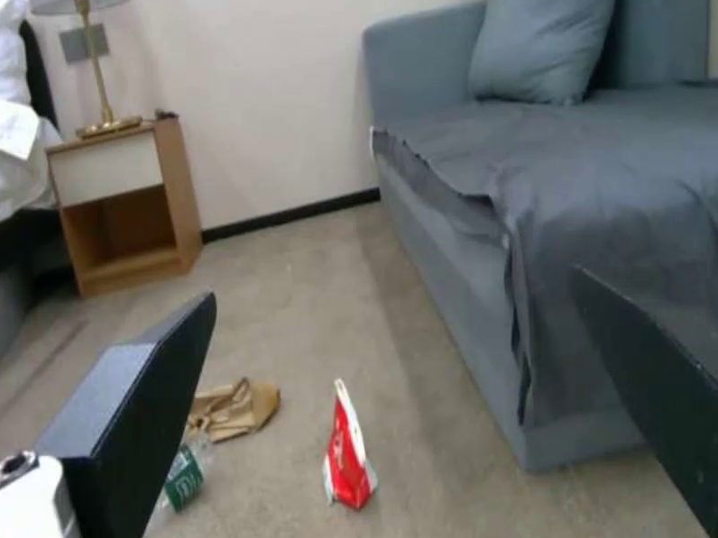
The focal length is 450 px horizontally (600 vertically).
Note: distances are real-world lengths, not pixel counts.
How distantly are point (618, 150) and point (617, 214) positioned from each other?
0.211 meters

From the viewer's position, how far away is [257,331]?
1.199 meters

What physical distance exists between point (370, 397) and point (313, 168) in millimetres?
1255

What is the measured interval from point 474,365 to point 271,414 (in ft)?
1.302

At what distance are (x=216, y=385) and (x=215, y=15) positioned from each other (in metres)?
1.285

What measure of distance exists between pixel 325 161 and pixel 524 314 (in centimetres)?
156.8

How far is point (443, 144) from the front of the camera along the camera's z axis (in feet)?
3.265

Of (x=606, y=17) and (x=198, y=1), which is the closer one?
(x=606, y=17)

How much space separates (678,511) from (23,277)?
73.96 inches

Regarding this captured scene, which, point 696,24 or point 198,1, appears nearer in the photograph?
point 696,24

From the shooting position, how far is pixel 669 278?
0.519m

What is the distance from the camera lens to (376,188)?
2043 millimetres

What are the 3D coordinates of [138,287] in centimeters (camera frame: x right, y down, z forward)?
(-82.5, 5.2, 165.9)

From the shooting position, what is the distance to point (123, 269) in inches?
66.12

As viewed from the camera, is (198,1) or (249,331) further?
(198,1)

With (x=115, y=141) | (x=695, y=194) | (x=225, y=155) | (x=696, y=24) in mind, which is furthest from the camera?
(x=225, y=155)

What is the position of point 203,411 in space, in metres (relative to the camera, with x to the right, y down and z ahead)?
(-0.298, 0.204, 0.857)

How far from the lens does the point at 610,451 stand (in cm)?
64.1

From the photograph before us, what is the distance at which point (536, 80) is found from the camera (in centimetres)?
124.4

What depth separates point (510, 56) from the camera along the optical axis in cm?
136.0

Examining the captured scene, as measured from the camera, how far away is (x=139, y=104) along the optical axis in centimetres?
184.2

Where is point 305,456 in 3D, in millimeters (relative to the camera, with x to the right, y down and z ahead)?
(-93, 242, 776)

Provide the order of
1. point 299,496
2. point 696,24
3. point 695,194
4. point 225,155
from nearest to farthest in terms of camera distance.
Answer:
point 695,194 → point 299,496 → point 696,24 → point 225,155
